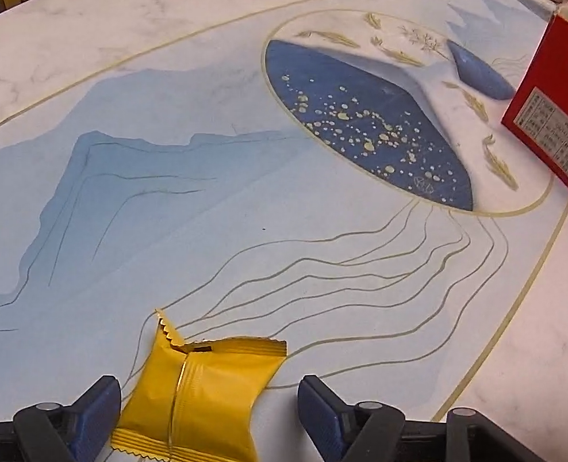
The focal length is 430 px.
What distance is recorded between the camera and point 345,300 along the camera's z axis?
19.4 cm

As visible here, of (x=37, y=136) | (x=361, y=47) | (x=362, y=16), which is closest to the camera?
(x=37, y=136)

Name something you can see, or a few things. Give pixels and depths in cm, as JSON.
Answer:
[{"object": "yellow snack packet", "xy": [198, 405], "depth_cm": 14.0}, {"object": "table", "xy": [158, 71], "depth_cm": 27.4}]

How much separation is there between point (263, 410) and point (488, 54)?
41.1 cm

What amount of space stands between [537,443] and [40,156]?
1.007 feet

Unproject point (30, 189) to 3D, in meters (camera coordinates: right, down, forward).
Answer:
(-0.134, -0.026, 0.202)

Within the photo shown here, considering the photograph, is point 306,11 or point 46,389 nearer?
point 46,389

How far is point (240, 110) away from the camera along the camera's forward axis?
25.9 centimetres

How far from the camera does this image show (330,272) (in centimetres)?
20.2

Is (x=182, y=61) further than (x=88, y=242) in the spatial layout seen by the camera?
Yes

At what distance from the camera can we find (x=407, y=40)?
0.359m

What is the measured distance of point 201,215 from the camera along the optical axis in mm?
208

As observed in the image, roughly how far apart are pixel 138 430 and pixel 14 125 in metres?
0.204

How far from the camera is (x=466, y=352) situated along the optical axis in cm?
19.0

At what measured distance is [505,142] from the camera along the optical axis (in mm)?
297

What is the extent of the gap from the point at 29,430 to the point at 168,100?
0.221 metres

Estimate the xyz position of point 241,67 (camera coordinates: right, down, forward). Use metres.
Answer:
(-0.026, -0.115, 0.287)

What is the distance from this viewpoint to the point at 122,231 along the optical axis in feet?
0.643
